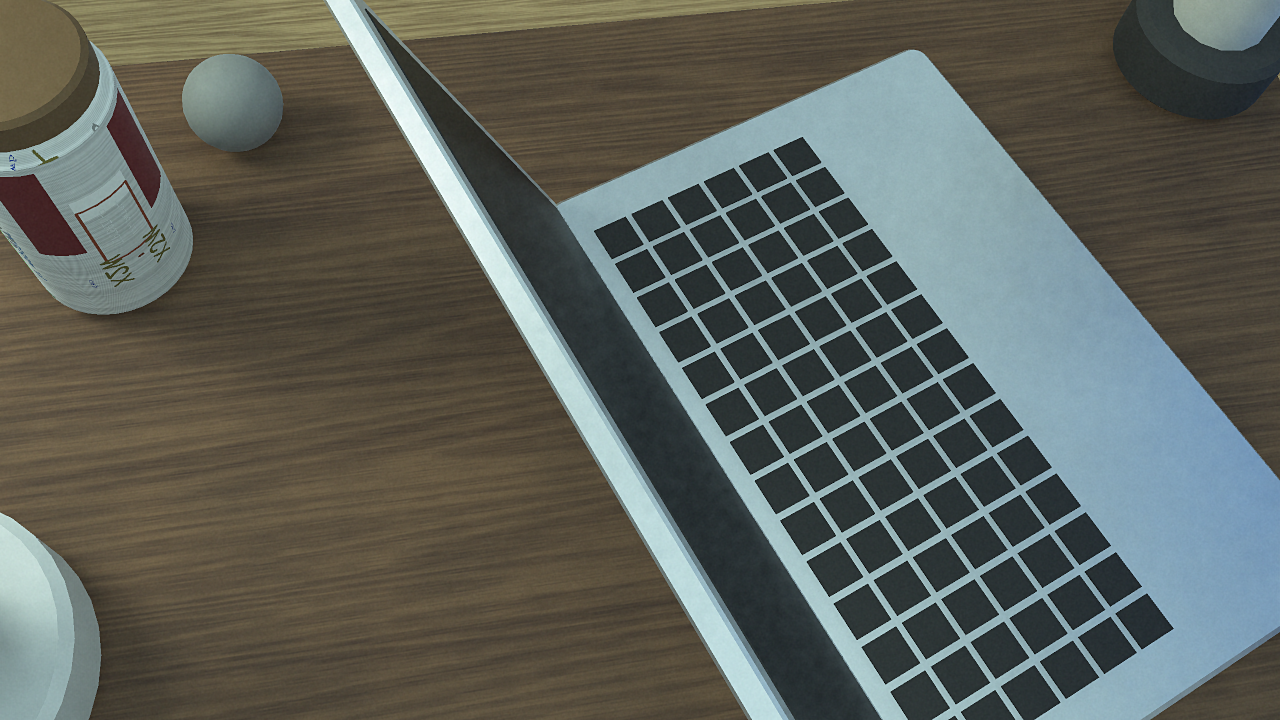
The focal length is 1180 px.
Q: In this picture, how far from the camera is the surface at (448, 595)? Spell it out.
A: eighteen inches
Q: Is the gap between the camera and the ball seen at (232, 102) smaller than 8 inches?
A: no
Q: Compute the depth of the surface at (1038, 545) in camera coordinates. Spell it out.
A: nineteen inches
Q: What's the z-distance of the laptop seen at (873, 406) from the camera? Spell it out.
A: nineteen inches
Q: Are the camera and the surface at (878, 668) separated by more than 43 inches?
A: no
